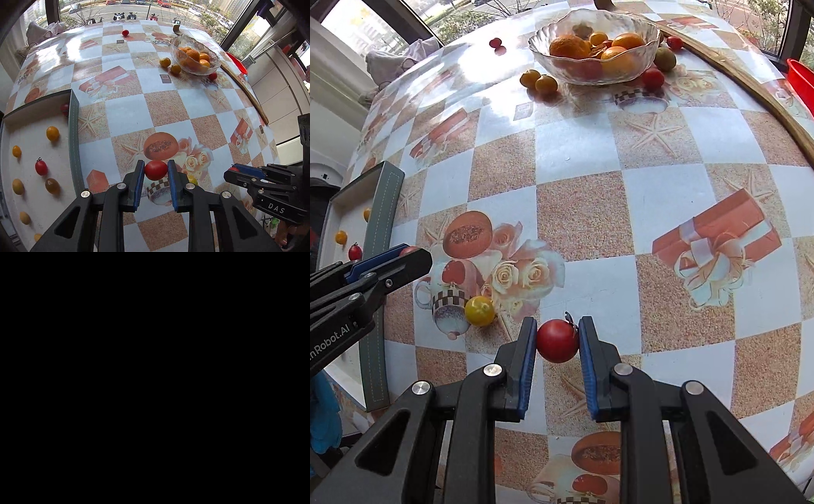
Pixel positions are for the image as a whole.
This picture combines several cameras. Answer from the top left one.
Let me know the depth of the red cherry tomato @ (156, 170). Reply in plain English.
Answer: Estimated at 11 cm.
Let me know the depth of point (168, 128). Reply in plain English.
Answer: Roughly 19 cm from the viewpoint.
How long would a straight line from the red cherry tomato @ (156, 170) to point (223, 45) be? Reply in plain English.
Answer: 160 cm or so.
Is point (223, 45) nearer to the point the photo was taken from than point (65, 57)?
Answer: No
Find which of point (125, 31) and point (178, 139) lies farther from the camera. Reply in plain English.
Answer: Looks like point (125, 31).
Which would the camera see as farther away: point (199, 69) or point (140, 43)? Reply in plain English.
Answer: Point (140, 43) is deeper.
